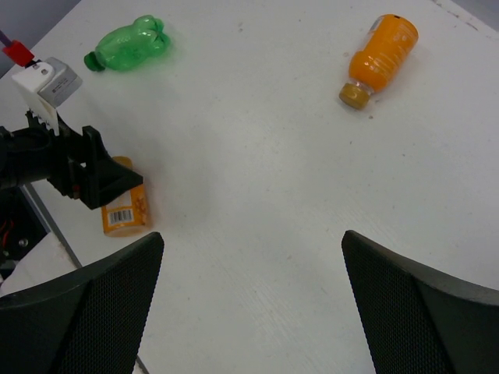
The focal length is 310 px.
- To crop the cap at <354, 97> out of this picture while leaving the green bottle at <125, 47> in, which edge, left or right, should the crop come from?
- Right
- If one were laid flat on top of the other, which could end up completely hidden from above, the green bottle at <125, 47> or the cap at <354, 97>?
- The cap
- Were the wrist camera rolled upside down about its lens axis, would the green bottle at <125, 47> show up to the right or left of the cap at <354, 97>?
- Right
